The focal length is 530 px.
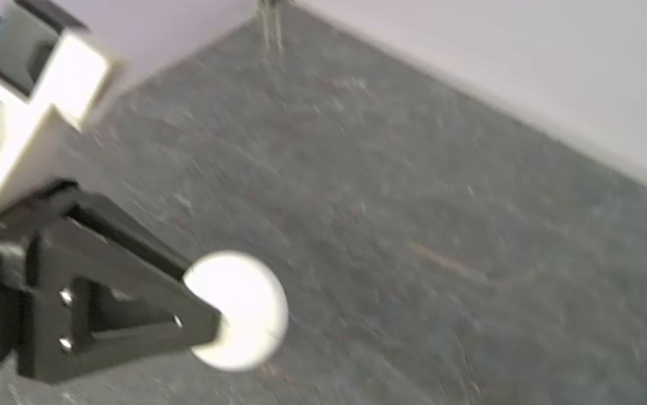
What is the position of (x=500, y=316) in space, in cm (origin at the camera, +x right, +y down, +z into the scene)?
(13.1, 8.6, 46.3)

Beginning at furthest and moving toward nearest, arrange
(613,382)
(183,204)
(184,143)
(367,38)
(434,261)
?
(367,38)
(184,143)
(183,204)
(434,261)
(613,382)

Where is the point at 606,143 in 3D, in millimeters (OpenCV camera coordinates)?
(256, -50, 594)

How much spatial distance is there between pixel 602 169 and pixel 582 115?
61 millimetres

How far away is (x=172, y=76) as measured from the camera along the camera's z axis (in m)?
0.691

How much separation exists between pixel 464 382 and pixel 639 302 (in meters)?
0.151

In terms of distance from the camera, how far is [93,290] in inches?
8.57

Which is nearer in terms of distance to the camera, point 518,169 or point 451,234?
point 451,234

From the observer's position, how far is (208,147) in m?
0.597

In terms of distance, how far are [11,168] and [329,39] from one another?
58.3 cm

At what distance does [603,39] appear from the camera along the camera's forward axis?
0.557m

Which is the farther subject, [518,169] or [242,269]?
[518,169]

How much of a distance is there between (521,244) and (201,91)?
0.394m

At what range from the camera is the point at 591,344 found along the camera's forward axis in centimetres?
45.0

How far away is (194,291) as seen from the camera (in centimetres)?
22.0

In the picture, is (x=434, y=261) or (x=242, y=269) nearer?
(x=242, y=269)

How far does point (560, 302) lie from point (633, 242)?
0.088 metres

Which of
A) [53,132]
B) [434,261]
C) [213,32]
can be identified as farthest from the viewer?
[213,32]

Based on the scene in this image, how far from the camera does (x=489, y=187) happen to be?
555mm

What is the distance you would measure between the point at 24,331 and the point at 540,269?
0.416m

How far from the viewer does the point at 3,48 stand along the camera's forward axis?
0.181 metres

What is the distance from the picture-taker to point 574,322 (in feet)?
1.515

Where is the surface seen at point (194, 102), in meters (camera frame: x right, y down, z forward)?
(-0.164, -0.117, 0.652)
